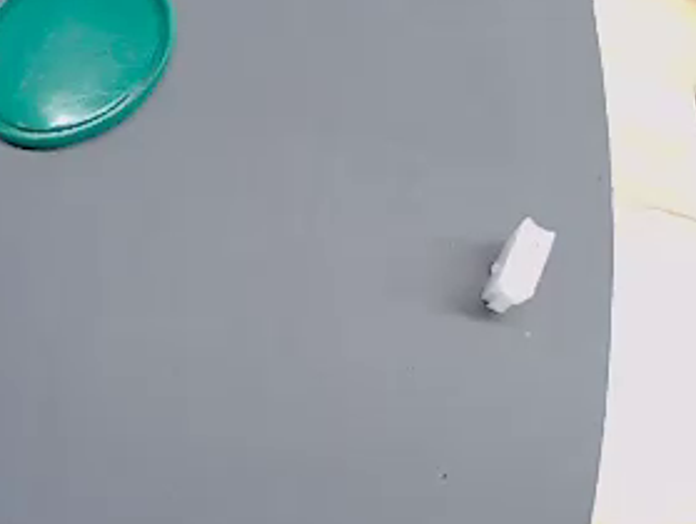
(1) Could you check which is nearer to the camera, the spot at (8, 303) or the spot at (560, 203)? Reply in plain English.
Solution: Closer: the spot at (8, 303)
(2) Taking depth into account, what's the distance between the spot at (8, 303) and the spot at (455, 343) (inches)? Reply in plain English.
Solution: 6.0 in
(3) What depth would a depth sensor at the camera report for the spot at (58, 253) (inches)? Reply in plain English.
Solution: I'd estimate 8.8 in.
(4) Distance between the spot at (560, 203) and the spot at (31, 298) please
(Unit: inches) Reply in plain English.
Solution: My estimate is 7.6 in.
